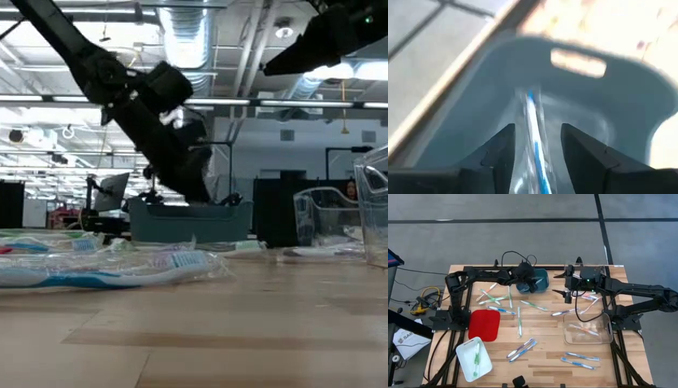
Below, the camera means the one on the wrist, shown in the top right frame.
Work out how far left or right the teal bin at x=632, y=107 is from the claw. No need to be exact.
right 8 centimetres
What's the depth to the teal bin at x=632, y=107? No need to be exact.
15 centimetres
